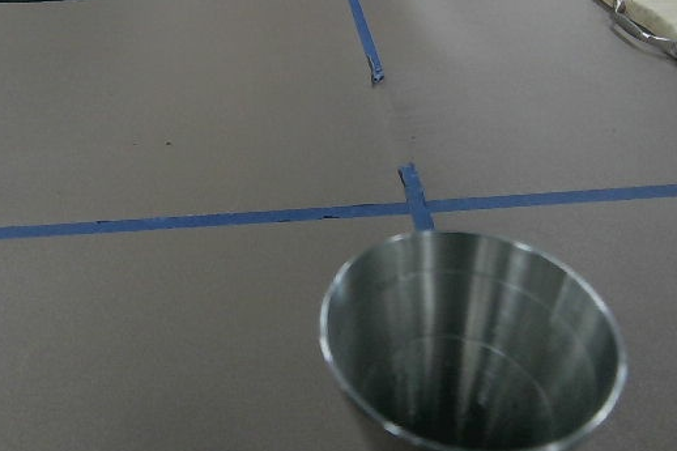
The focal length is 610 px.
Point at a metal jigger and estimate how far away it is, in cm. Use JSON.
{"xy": [471, 357], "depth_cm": 17.6}
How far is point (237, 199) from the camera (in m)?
0.336
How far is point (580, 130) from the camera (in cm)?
38.4
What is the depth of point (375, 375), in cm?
17.3
